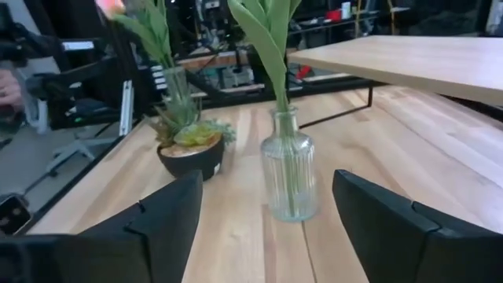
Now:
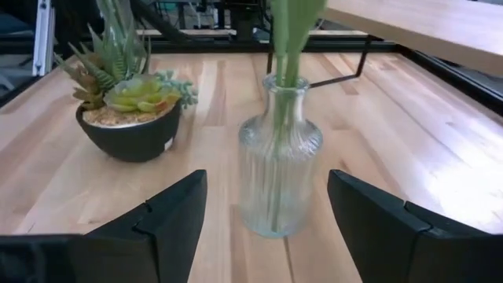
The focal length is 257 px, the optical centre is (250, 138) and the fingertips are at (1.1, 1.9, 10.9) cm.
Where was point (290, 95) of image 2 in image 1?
[286, 116]
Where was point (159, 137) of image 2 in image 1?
[210, 162]
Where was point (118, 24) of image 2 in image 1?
[178, 91]
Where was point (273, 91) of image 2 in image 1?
[276, 115]
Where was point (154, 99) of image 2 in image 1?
[206, 135]
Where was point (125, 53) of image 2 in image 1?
[186, 108]
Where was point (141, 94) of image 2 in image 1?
[197, 133]
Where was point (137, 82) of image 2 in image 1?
[194, 126]
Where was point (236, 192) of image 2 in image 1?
[266, 197]
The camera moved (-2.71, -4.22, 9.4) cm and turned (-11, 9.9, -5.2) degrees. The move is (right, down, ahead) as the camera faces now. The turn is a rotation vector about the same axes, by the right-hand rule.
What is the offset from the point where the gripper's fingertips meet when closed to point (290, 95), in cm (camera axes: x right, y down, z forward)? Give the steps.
Match in image 1: (286, 116)
Lens distortion: small
Without the rotation = (286, 116) rotated by (11, -9.9, 5.2) degrees = (246, 67)
Parallax in x = 246 − 290 = -44 px
Pixels from centre = 246 − 250 = -4 px
Depth = (focal length × move right − pixels from centre × move ahead) / parallax = (257 × (-2.71) − (-4) × 9.4) / (-44) = (-696.47 − (-37.6)) / (-44) = -658.87 / (-44) = 15.0 cm
Right of the camera = (x − centre x) × depth / focal length = (290 − 250) × 15.0 / 257 = 2.3 cm
Down from the camera = (y − centre y) × depth / focal length = (95 − 138) × 15.0 / 257 = -2.5 cm
Offset = (right, down, depth) − fingertips = (2.3, -2.5, 15.0) − (1.1, 1.9, 10.9) = (1.2, -4.4, 4.1) cm
Is that point where the fingertips would close? no
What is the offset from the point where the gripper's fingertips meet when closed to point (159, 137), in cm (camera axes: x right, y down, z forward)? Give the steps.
Match in image 1: (210, 162)
Lens distortion: small
Without the rotation = (210, 162) rotated by (11, -9.9, 5.2) degrees = (163, 106)
Parallax in y = 106 − 137 = -31 px
Pixels from centre = 106 − 138 = -32 px
Depth = (focal length × move down − pixels from centre × move ahead) / parallax = (257 × (-4.22) − (-32) × 9.4) / (-31) = (-1084.54 − (-300.8)) / (-31) = -783.74 / (-31) = 25.3 cm
Right of the camera = (x − centre x) × depth / focal length = (159 − 250) × 25.3 / 257 = -9.0 cm
Down from the camera = (y − centre y) × depth / focal length = (137 − 138) × 25.3 / 257 = -0.1 cm
Offset = (right, down, depth) − fingertips = (-9.0, -0.1, 25.3) − (1.1, 1.9, 10.9) = (-10.1, -2.0, 14.4) cm
Is that point where the fingertips would close? no
